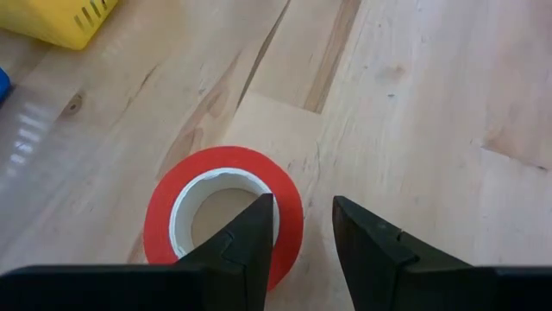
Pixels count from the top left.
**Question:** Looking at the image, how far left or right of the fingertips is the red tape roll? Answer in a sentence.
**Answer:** I need to move sideways to line up with the red tape roll, and the move is 1.2 in to the left.

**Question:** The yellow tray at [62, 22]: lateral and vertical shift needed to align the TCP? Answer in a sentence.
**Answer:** In its own frame, the gripper should go toward the yellow tray by 4.7 in to the left and 2.8 in up.

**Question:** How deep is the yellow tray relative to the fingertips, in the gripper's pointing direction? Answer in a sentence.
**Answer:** For the fingertips to be even with the yellow tray, the arm must advance 2.3 in.

